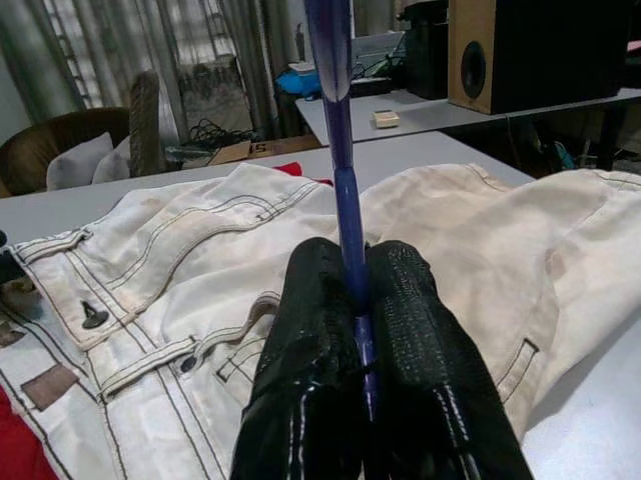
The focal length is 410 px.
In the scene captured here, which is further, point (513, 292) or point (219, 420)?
point (513, 292)

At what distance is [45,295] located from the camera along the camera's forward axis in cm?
26.8

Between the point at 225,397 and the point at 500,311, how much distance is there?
0.492ft

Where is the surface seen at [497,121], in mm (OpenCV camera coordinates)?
(345, -230, 799)

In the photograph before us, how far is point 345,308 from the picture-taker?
0.070 meters

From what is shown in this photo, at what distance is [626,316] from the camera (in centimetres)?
24.1

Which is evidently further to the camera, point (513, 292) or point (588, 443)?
point (513, 292)

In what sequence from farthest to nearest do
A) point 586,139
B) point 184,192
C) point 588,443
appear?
point 586,139 > point 184,192 > point 588,443

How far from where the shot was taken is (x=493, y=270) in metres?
0.251

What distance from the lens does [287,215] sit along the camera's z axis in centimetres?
31.9

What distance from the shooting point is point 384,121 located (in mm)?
838

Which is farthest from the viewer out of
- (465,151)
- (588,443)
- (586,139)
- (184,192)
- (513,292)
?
(586,139)

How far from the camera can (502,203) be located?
317 millimetres

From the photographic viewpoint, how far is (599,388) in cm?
20.2

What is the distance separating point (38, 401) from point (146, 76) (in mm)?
1367

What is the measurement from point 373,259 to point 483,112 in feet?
2.834

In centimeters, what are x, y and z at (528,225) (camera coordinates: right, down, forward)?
(15.2, -0.9, 29.9)

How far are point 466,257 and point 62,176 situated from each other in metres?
1.488

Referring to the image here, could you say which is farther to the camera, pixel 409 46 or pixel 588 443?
pixel 409 46

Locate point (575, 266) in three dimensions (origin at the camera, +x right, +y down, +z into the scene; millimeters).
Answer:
(179, 20, 287)

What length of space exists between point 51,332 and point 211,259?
0.121 meters

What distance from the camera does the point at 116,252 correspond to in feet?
0.972

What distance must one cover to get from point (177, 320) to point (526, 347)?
0.608 feet
